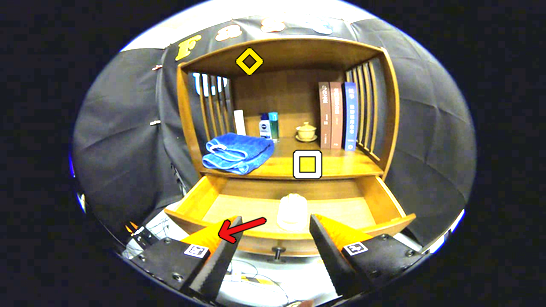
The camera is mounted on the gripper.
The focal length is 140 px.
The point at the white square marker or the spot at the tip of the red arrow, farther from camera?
the point at the white square marker
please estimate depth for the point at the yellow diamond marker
approx. 0.344 m
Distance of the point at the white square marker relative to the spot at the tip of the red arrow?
approx. 0.318 m
